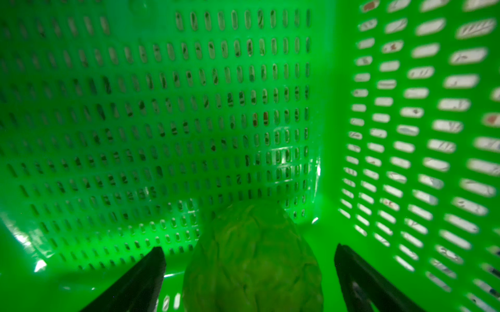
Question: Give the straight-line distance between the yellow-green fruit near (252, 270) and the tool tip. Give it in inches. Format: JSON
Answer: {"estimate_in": 1.0}

